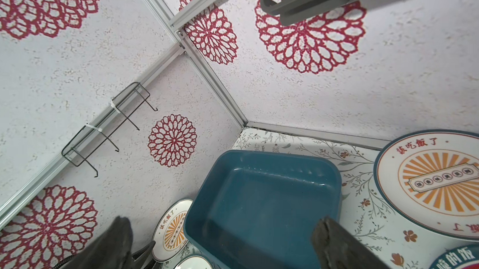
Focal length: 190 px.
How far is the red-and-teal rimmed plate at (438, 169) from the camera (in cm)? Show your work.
True span ≈ 17.5 cm
Edge pixels: (438, 129), (438, 233)
Apparent span = 233 - 129 = 104 px
Depth = focal length · true span / apparent span = 190 · 17.5 / 104 = 32.0 cm
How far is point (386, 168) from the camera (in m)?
0.365
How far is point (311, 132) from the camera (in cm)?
55.6
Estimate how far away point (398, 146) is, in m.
0.376
